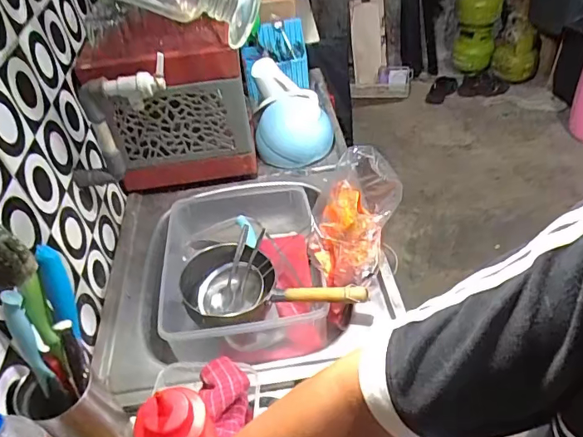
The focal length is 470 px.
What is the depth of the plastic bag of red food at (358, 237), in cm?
80.1
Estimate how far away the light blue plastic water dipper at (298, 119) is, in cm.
104.8
